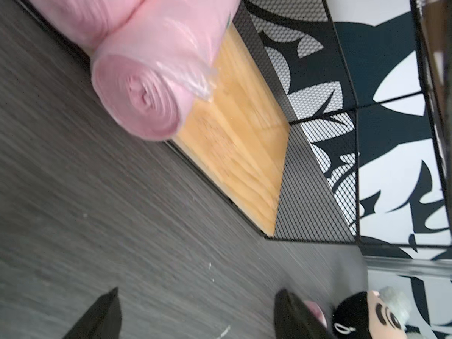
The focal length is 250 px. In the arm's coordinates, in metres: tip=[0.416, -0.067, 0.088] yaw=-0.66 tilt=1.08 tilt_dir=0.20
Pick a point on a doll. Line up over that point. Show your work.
Doll: pixel (381, 336)
Going straight down, the gripper lands at: (96, 288)
Gap right in the image: about 0.434 m
Gap up in the image: about -0.112 m
Image right, in the arm's axes = (cos(yaw), sin(yaw)) = (cos(-0.66), sin(-0.66)) = (0.790, -0.613)
Image up, in the arm's axes = (-sin(yaw), cos(yaw)) = (0.613, 0.790)
Move = gap right * image right + gap up * image up = 0.434 * (0.790, -0.613) + (-0.112) * (0.613, 0.790) = (0.274, -0.355) m
New position = tip + move = (0.416, -0.067) + (0.274, -0.355) = (0.690, -0.422) m
Length of the move = sqrt(0.274^2 + (-0.355)^2) = 0.448 m
Lined up to begin with (within 0.02 m)? 0.448 >= 0.02, so no
